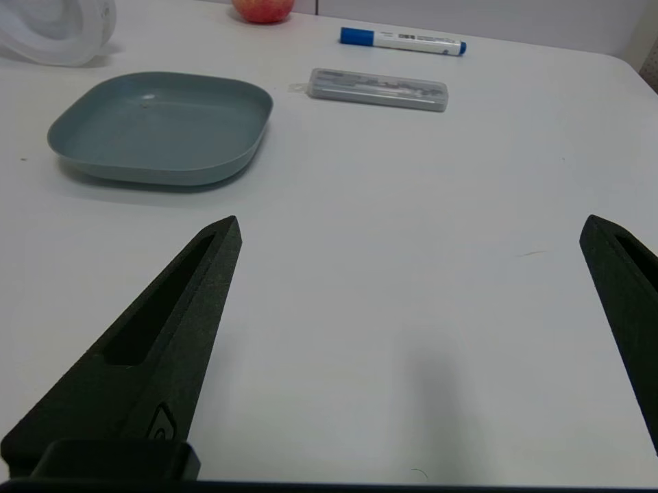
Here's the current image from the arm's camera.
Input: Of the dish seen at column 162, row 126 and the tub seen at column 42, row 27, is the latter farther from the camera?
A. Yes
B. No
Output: A
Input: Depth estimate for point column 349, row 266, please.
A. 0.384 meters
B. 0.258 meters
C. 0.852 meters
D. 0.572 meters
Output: B
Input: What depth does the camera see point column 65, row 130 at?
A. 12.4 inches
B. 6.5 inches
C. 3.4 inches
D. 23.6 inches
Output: A
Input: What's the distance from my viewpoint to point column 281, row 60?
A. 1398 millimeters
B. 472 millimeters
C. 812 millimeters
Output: B
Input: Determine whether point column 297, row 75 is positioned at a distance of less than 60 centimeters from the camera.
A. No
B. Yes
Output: B
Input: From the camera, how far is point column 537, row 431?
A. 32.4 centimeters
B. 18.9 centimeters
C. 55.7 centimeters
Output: B
